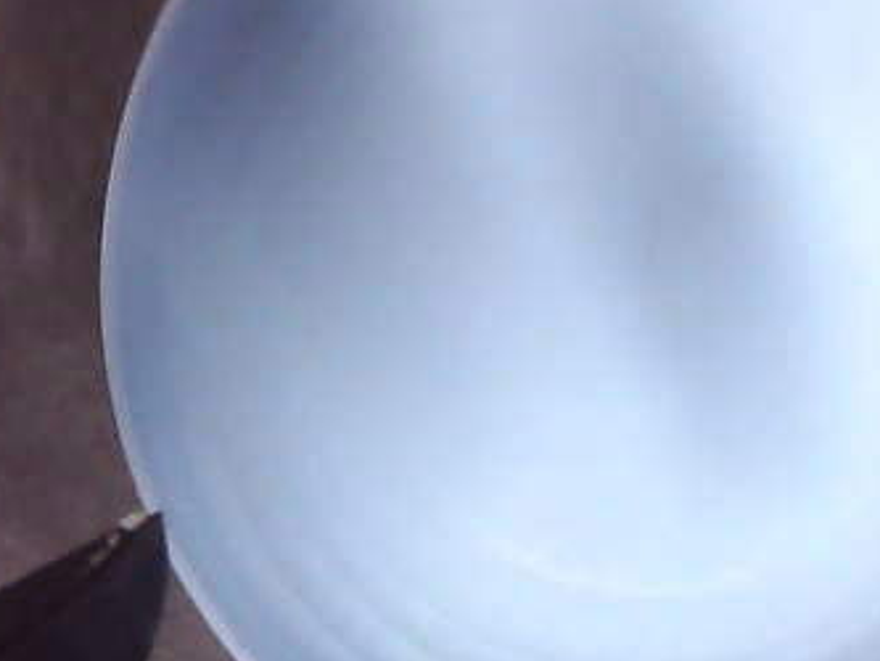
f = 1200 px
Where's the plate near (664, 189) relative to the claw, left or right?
Right for the plate near (664, 189).
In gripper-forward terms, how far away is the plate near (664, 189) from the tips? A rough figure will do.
It's 11 cm.
